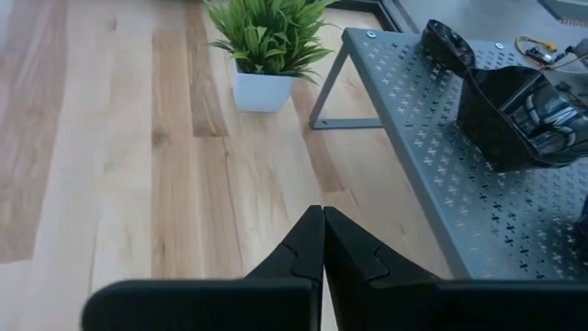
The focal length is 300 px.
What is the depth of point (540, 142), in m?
0.24
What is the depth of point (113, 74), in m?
0.36
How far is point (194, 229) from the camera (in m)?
0.28
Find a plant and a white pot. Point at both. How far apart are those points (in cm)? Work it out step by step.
Plant: at (272, 56), depth ≈ 30.1 cm
White pot: at (260, 90), depth ≈ 34.0 cm
Offset in the image plane ≈ 2.9 cm
Depth offset = 34.0 − 30.1 = 3.9 cm
Distance = √(offset in the image plane² + depth offset²) = √(2.9² + 3.9²) = 4.9 cm
